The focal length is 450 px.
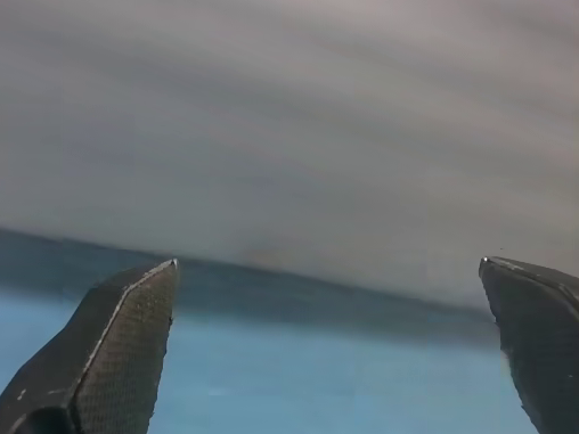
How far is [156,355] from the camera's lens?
8.8 centimetres

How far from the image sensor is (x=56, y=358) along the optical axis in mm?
62

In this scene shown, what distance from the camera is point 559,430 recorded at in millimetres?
73

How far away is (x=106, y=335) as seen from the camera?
2.60 inches

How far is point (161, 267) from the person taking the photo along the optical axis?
93 mm

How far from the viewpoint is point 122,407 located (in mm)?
70

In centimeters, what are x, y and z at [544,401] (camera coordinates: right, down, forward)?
(4.5, 3.3, 7.7)

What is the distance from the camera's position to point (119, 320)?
0.229 ft

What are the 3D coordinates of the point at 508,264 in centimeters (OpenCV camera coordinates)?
(4.7, 1.0, 9.4)

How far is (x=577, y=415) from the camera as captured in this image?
69 millimetres

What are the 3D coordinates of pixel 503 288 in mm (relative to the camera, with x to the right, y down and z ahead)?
(45, 15, 93)

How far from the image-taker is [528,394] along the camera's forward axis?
0.274 ft
